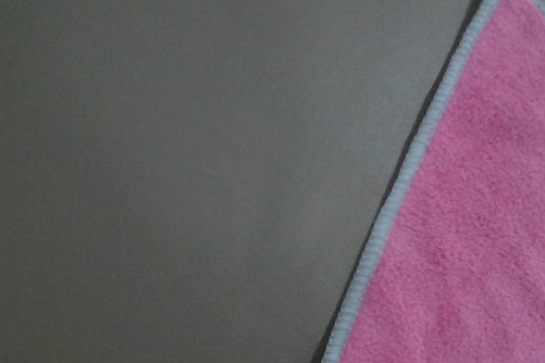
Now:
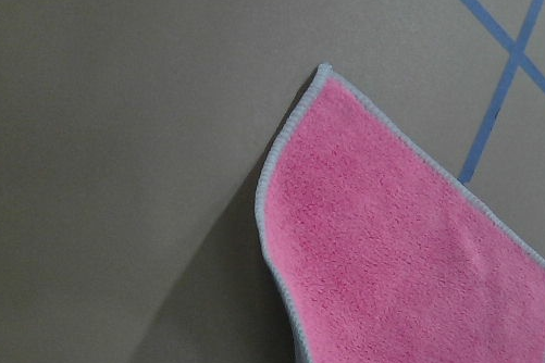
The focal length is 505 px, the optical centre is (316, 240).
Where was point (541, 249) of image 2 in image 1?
out of view
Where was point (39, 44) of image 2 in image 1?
[151, 61]
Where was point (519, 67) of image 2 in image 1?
out of view
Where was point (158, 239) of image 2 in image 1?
[270, 327]
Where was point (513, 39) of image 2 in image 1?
out of view
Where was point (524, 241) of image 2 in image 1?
out of view
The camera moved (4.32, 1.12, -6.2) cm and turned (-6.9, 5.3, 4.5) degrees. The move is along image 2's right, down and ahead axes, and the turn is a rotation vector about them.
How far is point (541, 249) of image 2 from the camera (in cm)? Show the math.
Match in image 1: out of view, so can't triangulate
Depth ≈ 36.5 cm
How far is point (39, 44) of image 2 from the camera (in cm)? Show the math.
Match in image 1: (151, 61)
Lens distortion: small
With the camera's turn undone = (151, 61) rotated by (6.9, -5.3, -4.5) degrees = (70, -2)
Parallax in y = -2 − 44 = -46 px
Pixels from centre = -2 − 240 = -242 px
Depth = (focal length × move down − pixels from centre × move ahead) / parallax = (505 × 1.12 − (-242) × (-6.2)) / (-46) = (565.6 − 1500.4) / (-46) = -934.8 / (-46) = 20.3 cm
